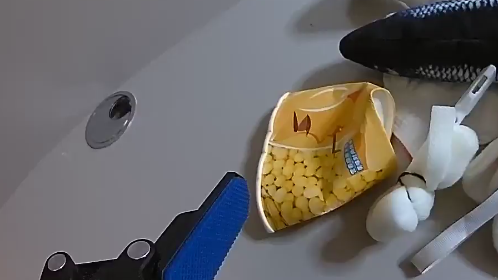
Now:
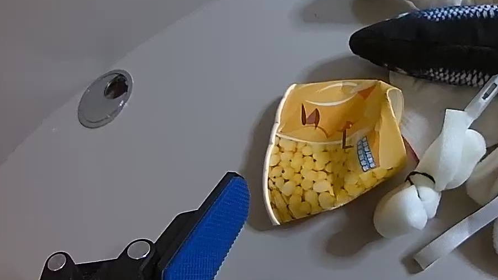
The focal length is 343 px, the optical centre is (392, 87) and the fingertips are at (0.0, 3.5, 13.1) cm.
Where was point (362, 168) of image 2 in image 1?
[349, 171]
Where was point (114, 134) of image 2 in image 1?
[119, 153]
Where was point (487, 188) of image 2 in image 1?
[484, 185]
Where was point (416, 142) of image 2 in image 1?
[409, 142]
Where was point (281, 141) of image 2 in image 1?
[274, 149]
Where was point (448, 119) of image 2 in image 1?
[435, 116]
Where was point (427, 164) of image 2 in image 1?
[417, 164]
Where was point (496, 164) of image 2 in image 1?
[491, 160]
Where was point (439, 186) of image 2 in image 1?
[431, 186]
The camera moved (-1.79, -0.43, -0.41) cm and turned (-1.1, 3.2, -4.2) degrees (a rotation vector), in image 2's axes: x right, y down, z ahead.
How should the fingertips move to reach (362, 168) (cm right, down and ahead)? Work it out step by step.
Match in image 1: (349, 171)
Lens distortion: small
With the camera's turn undone = (349, 171) rotated by (1.1, -3.2, 4.2) degrees = (324, 161)
Parallax in x = 324 - 362 = -38 px
Pixels from centre = 324 - 392 = -68 px
Depth = (focal length * move right - pixels from centre * move ahead) / parallax = (343 * (-1.79) - (-68) * (-0.41)) / (-38) = (-613.97 - 27.88) / (-38) = -641.85 / (-38) = 16.9 cm
Right of the camera = (x - centre x) * depth / focal length = (362 - 392) * 16.9 / 343 = -1.5 cm
Down from the camera = (y - centre y) * depth / focal length = (168 - 87) * 16.9 / 343 = 4.0 cm
Offset = (right, down, depth) - fingertips = (-1.5, 4.0, 16.9) - (0.0, 3.5, 13.1) = (-1.5, 0.5, 3.8) cm
Would closing now pinch that exact spot? no
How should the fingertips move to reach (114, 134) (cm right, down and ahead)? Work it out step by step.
Match in image 1: (119, 153)
Lens distortion: too large to triangulate
Depth by eye ≈ 20.3 cm
Right of the camera ≈ -22.0 cm
Down from the camera ≈ 3.8 cm
Offset = (right, down, depth) - fingertips = (-22.0, 3.8, 20.3) - (0.0, 3.5, 13.1) = (-22.0, 0.3, 7.2) cm
Would closing now pinch that exact spot? no
